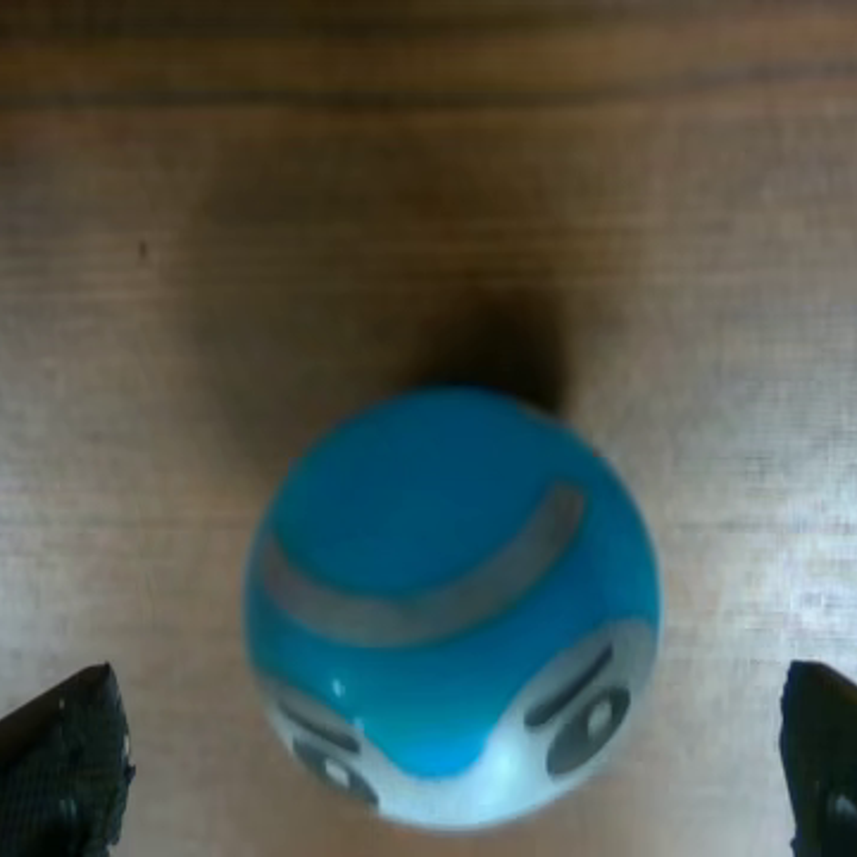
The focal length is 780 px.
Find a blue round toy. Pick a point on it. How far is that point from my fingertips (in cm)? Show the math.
Where the fingertips would meet: pixel (431, 709), depth: about 9.5 cm
Blue round toy: pixel (453, 574), depth: about 8.7 cm
Forward = object depth - fingertip depth = 8.7 - 9.5 = -0.8 cm
Right of the fingertips: about 0.2 cm
Down from the fingertips: about -1.8 cm
Total distance = sqrt(forward^2 + right^2 + down^2) = sqrt((-0.8)^2 + 0.2^2 + (-1.8)^2) = 2.0 cm
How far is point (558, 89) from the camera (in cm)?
11.2
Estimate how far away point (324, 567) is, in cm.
9.1
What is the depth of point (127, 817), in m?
0.19
